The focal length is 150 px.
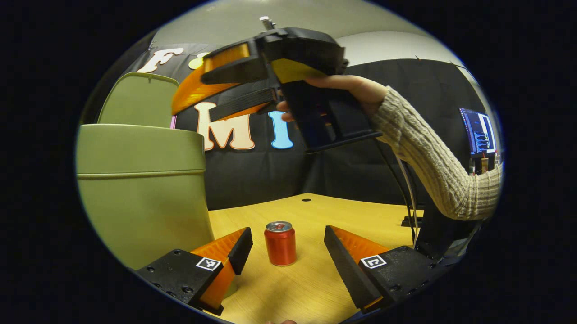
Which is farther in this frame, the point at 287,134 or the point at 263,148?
the point at 287,134

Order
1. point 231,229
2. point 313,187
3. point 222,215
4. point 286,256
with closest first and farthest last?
point 286,256 < point 231,229 < point 222,215 < point 313,187

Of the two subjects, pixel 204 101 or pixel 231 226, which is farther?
pixel 204 101

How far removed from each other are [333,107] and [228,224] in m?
0.535

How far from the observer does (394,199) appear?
751 millimetres

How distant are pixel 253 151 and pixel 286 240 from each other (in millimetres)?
639

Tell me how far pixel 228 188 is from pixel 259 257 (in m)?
0.494

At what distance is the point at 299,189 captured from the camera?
1.008m

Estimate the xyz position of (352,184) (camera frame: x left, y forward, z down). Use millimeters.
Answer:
(-453, 933, 159)

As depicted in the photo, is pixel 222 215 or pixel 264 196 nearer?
pixel 222 215

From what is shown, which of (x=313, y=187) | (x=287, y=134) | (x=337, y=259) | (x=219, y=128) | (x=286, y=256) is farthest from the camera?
(x=313, y=187)

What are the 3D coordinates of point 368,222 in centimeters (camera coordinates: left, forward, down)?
(-28.7, 41.3, 23.6)

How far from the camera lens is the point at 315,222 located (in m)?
0.486

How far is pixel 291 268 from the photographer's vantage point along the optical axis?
0.225 m

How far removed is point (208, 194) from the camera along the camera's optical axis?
24.41 inches

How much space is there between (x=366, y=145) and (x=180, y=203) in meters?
1.020

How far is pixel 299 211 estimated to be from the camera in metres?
0.638

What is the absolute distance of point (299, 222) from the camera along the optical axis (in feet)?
1.633

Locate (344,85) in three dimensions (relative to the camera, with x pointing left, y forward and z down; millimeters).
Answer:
(-55, 113, -88)

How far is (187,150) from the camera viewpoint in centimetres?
11.4

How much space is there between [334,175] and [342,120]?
3.111 ft

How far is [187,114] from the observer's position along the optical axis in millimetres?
539

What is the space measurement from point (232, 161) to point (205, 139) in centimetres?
19.2
